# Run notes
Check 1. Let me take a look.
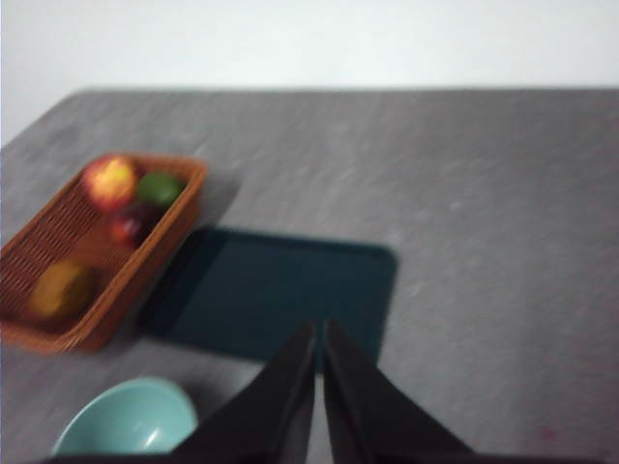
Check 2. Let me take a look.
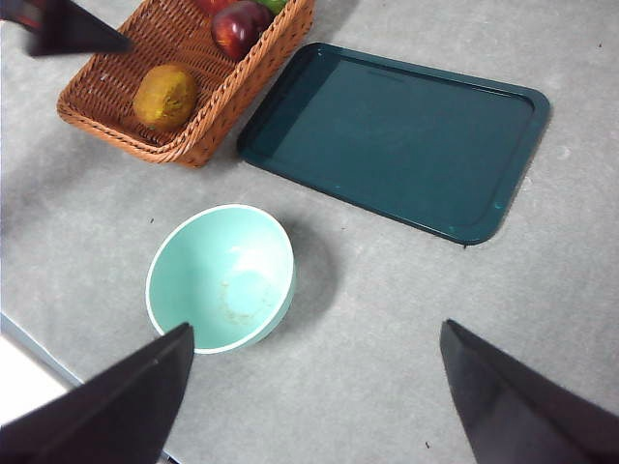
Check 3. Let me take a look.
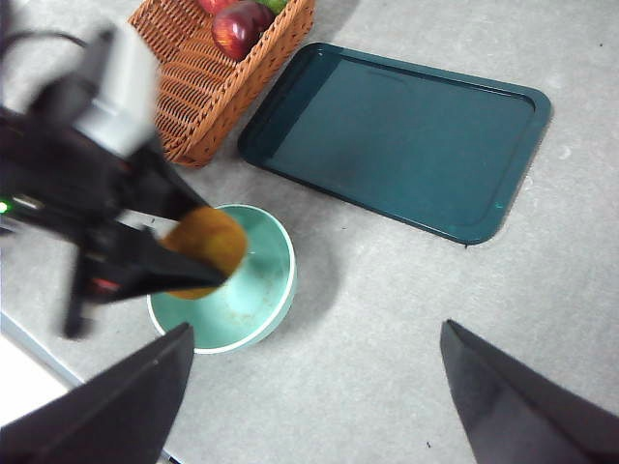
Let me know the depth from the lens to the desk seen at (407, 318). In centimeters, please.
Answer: Approx. 34.0 cm.
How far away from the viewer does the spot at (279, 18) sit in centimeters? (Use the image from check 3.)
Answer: Approx. 43.2 cm.
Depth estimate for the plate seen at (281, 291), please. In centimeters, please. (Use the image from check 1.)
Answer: Approx. 48.1 cm.
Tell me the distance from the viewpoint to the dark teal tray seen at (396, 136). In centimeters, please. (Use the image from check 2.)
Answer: Approx. 41.4 cm.
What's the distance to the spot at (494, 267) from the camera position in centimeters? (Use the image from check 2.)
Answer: Approx. 34.2 cm.
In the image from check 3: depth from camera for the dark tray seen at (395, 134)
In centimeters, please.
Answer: Approx. 41.5 cm.
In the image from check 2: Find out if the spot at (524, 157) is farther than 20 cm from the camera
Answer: Yes.
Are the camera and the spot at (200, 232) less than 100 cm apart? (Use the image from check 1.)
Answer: Yes.
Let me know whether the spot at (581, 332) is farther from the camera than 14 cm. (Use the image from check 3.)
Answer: Yes.
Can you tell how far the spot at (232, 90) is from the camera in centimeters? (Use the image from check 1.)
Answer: Approx. 84.2 cm.
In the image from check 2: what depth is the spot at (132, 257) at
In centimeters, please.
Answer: Approx. 43.0 cm.
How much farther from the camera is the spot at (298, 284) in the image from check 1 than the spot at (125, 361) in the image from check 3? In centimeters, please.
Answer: 38.6 cm.
